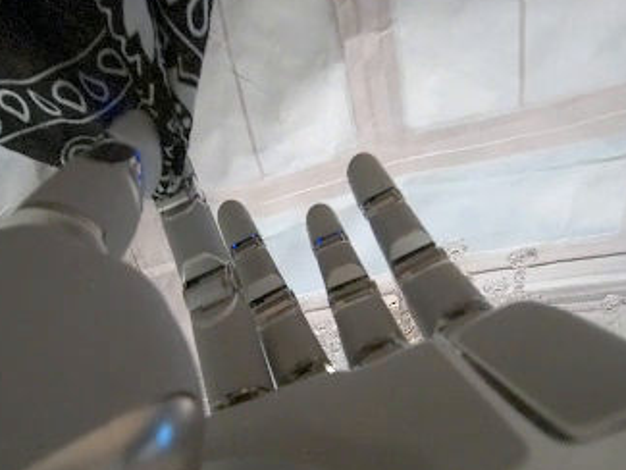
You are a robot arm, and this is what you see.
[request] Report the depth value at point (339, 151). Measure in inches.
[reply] ~13.9 in
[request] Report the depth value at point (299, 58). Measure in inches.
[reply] ~12.8 in
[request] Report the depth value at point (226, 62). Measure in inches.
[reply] ~13.2 in
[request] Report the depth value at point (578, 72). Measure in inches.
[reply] ~12.8 in
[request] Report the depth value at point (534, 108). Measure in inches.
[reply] ~13.2 in
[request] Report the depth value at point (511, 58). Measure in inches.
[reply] ~12.6 in
